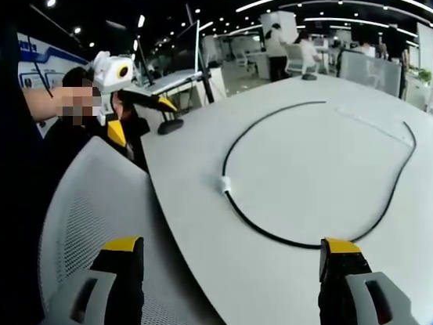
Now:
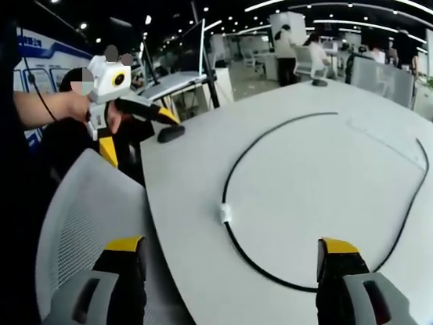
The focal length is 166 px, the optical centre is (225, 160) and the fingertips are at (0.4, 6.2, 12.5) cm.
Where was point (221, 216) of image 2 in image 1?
[221, 186]
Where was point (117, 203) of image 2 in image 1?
[122, 186]
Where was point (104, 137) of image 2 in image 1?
[113, 120]
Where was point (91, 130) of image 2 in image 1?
[99, 116]
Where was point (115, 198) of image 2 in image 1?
[121, 182]
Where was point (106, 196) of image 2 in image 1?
[112, 180]
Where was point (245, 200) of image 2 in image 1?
[243, 176]
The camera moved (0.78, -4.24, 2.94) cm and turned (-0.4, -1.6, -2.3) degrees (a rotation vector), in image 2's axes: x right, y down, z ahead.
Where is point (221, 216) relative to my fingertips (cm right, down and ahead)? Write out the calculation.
Match in image 1: (221, 186)
Lens distortion: too large to triangulate
Depth ≈ 24.9 cm
Right of the camera ≈ -0.7 cm
Down from the camera ≈ 8.7 cm
Offset = (right, down, depth) − fingertips = (-0.7, 8.7, 24.9) − (0.4, 6.2, 12.5) = (-1.1, 2.5, 12.4) cm
Between the fingers? no
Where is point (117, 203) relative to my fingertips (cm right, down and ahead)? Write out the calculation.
Match in image 1: (122, 186)
Lens distortion: too large to triangulate
Depth ≈ 26.7 cm
Right of the camera ≈ -21.4 cm
Down from the camera ≈ 8.4 cm
Offset = (right, down, depth) − fingertips = (-21.4, 8.4, 26.7) − (0.4, 6.2, 12.5) = (-21.8, 2.2, 14.2) cm
Between the fingers? no
